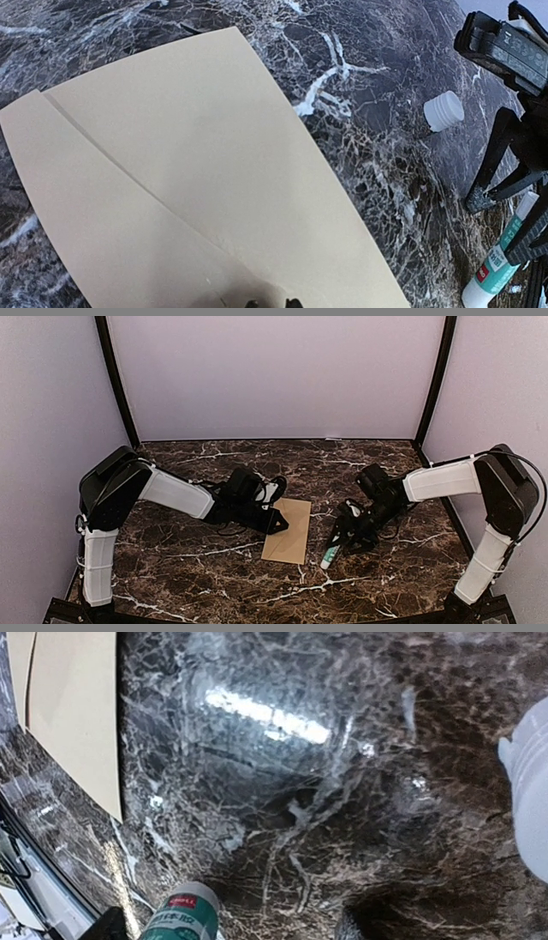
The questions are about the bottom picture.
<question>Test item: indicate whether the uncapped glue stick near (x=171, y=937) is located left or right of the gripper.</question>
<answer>left</answer>
